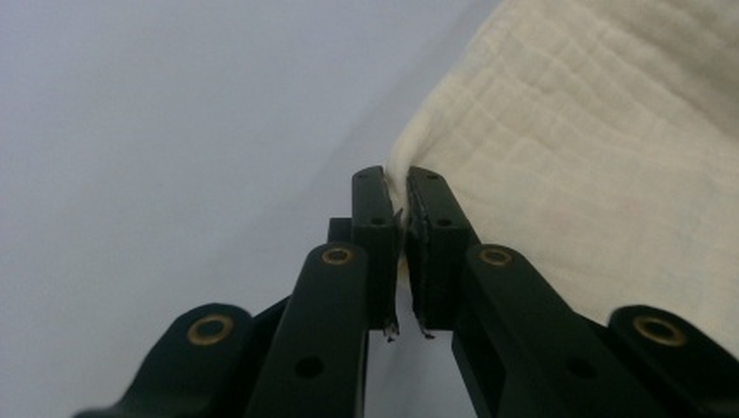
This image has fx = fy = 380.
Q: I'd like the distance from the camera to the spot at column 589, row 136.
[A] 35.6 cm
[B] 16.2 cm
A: B
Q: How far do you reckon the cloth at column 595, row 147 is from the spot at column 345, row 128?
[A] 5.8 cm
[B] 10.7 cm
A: B
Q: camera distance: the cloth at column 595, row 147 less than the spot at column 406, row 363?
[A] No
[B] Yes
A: A
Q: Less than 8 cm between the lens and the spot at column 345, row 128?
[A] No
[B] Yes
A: A
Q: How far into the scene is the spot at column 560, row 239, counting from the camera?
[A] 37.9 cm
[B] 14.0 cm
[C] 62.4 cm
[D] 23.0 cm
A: B
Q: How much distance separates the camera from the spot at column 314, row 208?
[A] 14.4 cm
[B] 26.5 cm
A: A
